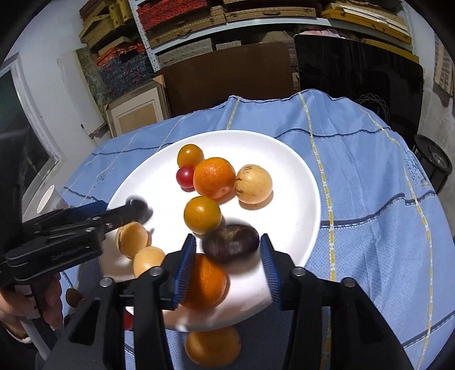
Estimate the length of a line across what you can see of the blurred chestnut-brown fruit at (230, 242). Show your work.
True size ~ 3.0 cm
Endpoints: (225, 225), (236, 261)
Size in pixels = sqrt((236 - 225)**2 + (261 - 225)**2) = 38 px
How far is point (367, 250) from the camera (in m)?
0.119
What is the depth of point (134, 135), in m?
0.459
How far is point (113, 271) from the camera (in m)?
0.143
